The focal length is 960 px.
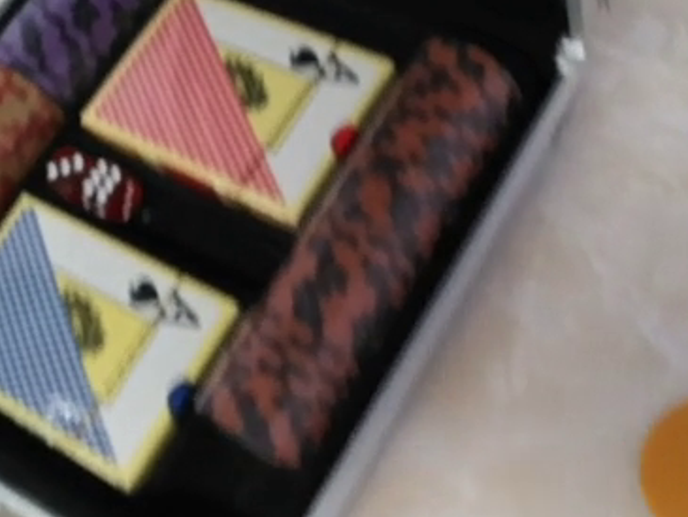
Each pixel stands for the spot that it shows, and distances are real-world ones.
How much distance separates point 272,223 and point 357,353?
62 mm

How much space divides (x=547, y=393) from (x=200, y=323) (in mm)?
109

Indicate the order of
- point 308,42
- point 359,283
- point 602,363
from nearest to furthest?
point 359,283 < point 602,363 < point 308,42

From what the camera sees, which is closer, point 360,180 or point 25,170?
point 360,180

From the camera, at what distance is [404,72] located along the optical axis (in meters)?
0.301

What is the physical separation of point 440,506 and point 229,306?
0.088m

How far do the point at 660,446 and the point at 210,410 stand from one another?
5.32 inches

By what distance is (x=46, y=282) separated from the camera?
1.000ft

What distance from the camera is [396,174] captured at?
28.0 centimetres

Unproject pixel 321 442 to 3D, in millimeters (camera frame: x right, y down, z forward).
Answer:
(-6, 52, 267)

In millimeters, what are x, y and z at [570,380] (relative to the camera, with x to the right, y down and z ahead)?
(70, 38, 293)

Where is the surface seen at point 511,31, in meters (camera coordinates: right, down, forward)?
(0.053, -0.072, 0.299)

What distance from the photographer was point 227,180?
30.9 centimetres

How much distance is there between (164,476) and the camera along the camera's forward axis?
27.8 cm

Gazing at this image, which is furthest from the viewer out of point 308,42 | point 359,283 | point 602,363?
point 308,42

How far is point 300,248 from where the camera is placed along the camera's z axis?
0.278 metres

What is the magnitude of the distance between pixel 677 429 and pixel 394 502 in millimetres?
90

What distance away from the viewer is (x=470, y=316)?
0.306m

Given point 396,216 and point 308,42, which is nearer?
point 396,216

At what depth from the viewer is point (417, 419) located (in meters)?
0.295

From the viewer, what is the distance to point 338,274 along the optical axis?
0.885ft

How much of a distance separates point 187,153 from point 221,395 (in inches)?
3.59

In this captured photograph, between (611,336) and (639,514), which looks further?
(611,336)
